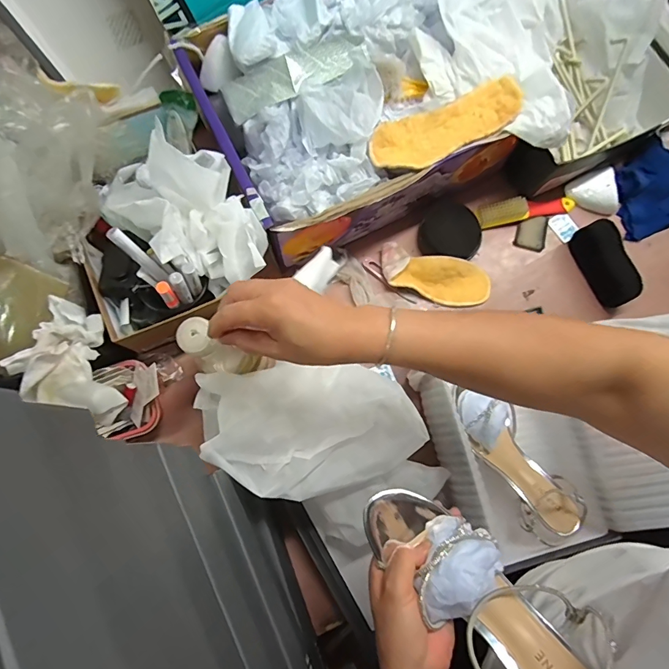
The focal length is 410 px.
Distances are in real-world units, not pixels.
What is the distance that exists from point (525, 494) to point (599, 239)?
0.373m

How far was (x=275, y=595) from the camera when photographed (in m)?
0.393

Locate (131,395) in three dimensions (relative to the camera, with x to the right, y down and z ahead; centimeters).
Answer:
(-26.9, 8.2, 53.4)

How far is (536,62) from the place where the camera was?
51.9cm

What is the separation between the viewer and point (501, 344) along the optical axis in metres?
0.315

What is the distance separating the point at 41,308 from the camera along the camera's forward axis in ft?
1.592

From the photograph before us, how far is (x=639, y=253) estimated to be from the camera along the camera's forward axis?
66.8cm

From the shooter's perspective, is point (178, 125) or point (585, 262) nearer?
point (178, 125)

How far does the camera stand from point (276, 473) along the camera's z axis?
420 millimetres

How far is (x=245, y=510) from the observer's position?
0.422 m

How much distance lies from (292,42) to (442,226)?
317 millimetres

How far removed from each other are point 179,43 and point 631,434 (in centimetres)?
65.3

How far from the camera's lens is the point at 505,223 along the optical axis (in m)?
0.644

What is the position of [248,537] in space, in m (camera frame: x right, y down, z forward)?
(-0.086, 0.203, 0.398)

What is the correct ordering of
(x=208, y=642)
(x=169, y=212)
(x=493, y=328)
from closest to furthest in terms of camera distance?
(x=208, y=642), (x=493, y=328), (x=169, y=212)

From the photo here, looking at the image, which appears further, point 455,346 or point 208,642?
point 455,346

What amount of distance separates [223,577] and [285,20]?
618 millimetres

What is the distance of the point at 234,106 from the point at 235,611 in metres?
0.584

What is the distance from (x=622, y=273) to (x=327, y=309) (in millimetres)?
493

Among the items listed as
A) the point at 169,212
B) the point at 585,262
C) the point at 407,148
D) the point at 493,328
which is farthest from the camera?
the point at 585,262

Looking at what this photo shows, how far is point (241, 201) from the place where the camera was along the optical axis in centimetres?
48.8

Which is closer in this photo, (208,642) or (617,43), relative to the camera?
(208,642)

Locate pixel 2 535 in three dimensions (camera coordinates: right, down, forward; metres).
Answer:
(-0.101, 0.061, 0.120)
